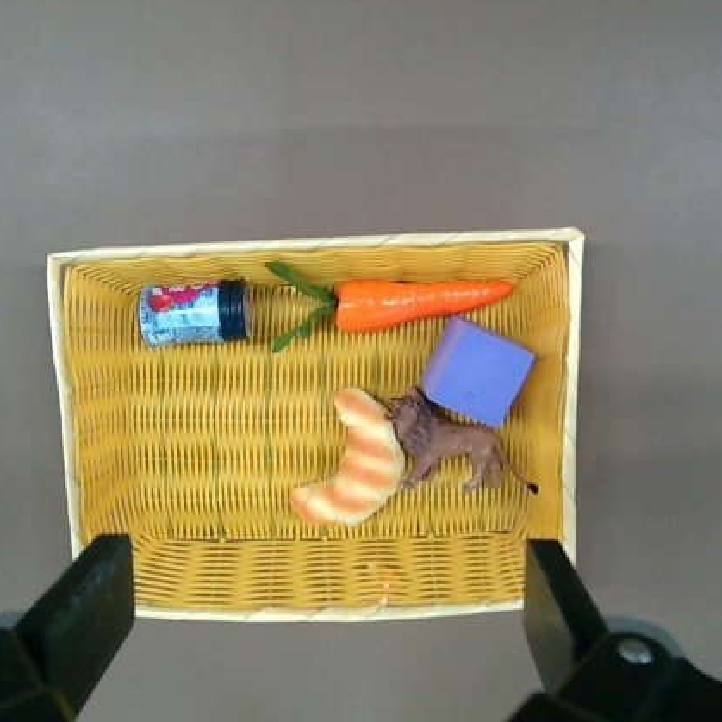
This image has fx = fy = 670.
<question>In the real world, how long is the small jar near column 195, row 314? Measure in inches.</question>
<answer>3.2 inches</answer>
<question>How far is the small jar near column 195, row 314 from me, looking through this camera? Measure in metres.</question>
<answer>0.495 metres</answer>
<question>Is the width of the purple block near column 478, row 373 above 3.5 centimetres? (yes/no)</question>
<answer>yes</answer>
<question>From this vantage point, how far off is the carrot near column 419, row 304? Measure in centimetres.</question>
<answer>51.8 centimetres</answer>
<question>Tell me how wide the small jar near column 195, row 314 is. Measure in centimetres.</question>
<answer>4.1 centimetres</answer>
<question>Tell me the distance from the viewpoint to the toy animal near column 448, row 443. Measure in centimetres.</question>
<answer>52.6 centimetres</answer>
